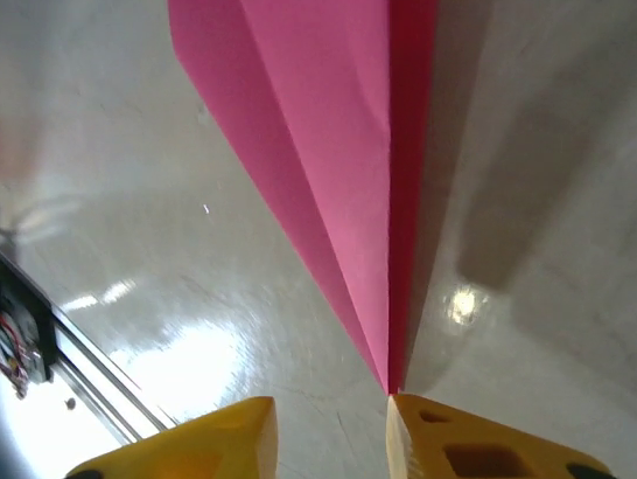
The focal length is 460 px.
Query: How far apart are the surface at (x=599, y=198) and the plane @ (x=319, y=106) in real space, point to point, in m? Roughly is fine. Answer in a sentence.
Result: It's about 0.07 metres.
Query: Quick one: depth of the plane @ (x=319, y=106), in m? Roughly is fine. Tell me briefly.
Result: 0.11 metres from the camera.
Query: What's the z-distance of the surface at (x=548, y=68) from the camera, in m? Roughly is fine. Answer in a sentence.
Result: The camera is 0.09 metres from the surface at (x=548, y=68).
